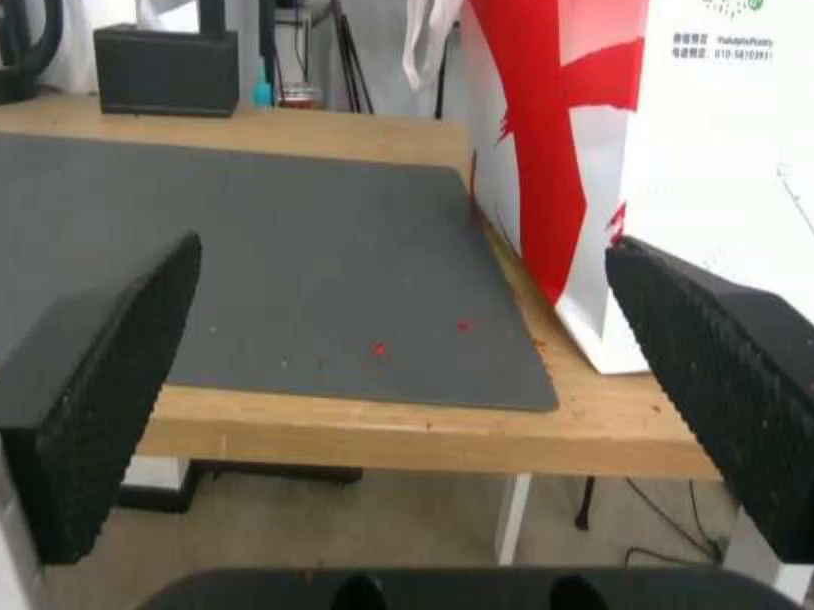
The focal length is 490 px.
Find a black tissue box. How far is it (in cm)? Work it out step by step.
Position in the image: (152, 73)
Endpoints: (97, 67), (238, 72)
Size in the image = √((238 − 97)² + (72 − 67)²) = 141 px
Actual size ≈ 21.1 cm
Depth = focal length × actual size ÷ size in the image = 490 × 21.1 ÷ 141 = 73.3 cm
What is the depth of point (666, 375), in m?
0.102
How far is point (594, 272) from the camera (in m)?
0.313
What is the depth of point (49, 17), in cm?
78.0
